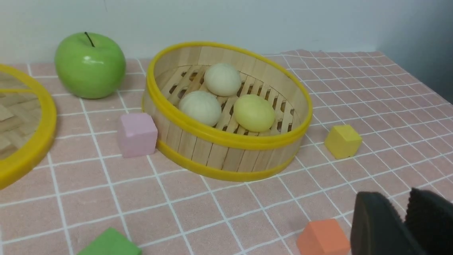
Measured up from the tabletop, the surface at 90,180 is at 0 centimetres.
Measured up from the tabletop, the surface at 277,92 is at 3 centimetres.
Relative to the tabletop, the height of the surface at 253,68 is 4 centimetres.
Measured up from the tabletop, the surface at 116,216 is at 0 centimetres.
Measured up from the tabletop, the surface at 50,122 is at 2 centimetres.
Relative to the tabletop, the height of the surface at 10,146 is 2 centimetres.
